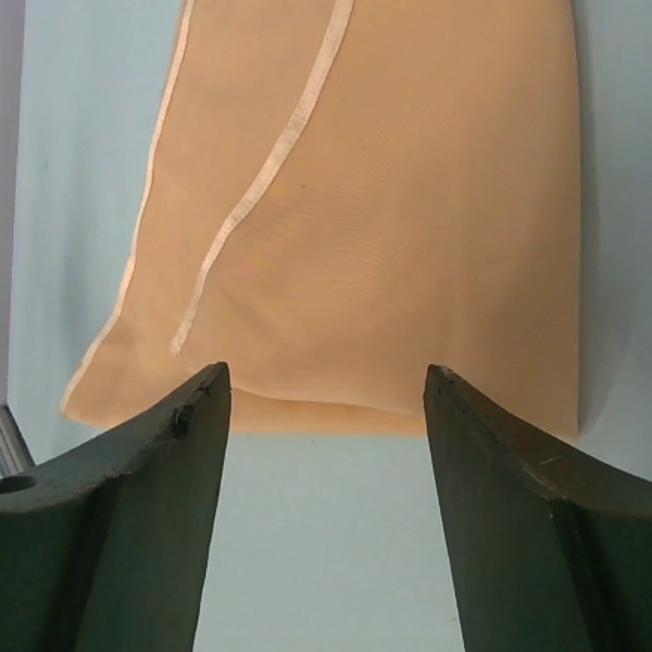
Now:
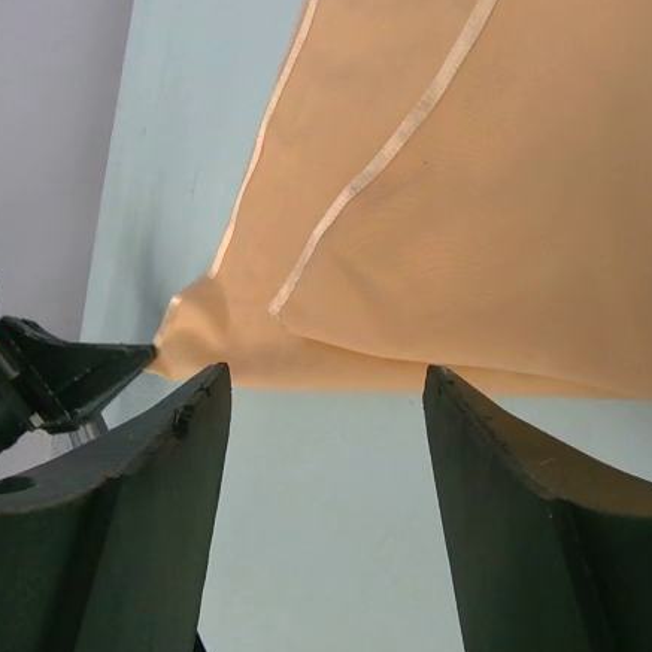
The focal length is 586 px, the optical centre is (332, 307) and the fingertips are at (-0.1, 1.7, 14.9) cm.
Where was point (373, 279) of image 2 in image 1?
[260, 314]
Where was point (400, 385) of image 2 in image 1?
[292, 426]
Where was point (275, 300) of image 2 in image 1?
[175, 338]
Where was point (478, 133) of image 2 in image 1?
[347, 153]
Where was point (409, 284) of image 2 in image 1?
[293, 318]
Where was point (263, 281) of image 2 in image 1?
[163, 318]
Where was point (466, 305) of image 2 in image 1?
[344, 339]
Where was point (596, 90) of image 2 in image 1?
[453, 105]
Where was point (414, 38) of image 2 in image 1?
[280, 54]
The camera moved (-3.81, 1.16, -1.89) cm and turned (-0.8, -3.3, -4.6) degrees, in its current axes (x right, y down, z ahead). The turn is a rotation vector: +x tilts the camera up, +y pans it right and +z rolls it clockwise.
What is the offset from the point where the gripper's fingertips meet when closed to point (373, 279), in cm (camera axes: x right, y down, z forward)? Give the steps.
Match in image 1: (260, 314)
Lens distortion: small
Without the rotation = (260, 314) rotated by (0.8, 3.3, 4.6) degrees = (294, 301)
Disparity in x = 294 - 373 = -79 px
Pixels from centre = 294 - 332 = -38 px
Depth = (focal length * move right - pixels from centre * move ahead) / disparity = (586 * (-3.81) - (-38) * (-1.89)) / (-79) = (-2232.66 - 71.82) / (-79) = -2304.48 / (-79) = 29.2 cm
Right of the camera = (x - centre x) * depth / focal length = (373 - 332) * 29.2 / 586 = 2.0 cm
Down from the camera = (y - centre y) * depth / focal length = (279 - 307) * 29.2 / 586 = -1.4 cm
Offset = (right, down, depth) - fingertips = (2.0, -1.4, 29.2) - (-0.1, 1.7, 14.9) = (2.1, -3.1, 14.3) cm
Would closing now pinch that exact spot? no
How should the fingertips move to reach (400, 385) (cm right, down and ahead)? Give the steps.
Match in image 1: (292, 426)
Lens distortion: small
Without the rotation = (292, 426) rotated by (0.8, 3.3, 4.6) degrees = (317, 415)
Disparity in x = 317 - 400 = -83 px
Pixels from centre = 317 - 332 = -15 px
Depth = (focal length * move right - pixels from centre * move ahead) / disparity = (586 * (-3.81) - (-15) * (-1.89)) / (-83) = (-2232.66 - 28.35) / (-83) = -2261.01 / (-83) = 27.2 cm
Right of the camera = (x - centre x) * depth / focal length = (400 - 332) * 27.2 / 586 = 3.2 cm
Down from the camera = (y - centre y) * depth / focal length = (385 - 307) * 27.2 / 586 = 3.6 cm
Offset = (right, down, depth) - fingertips = (3.2, 3.6, 27.2) - (-0.1, 1.7, 14.9) = (3.3, 1.9, 12.3) cm
Would closing now pinch that exact spot? no
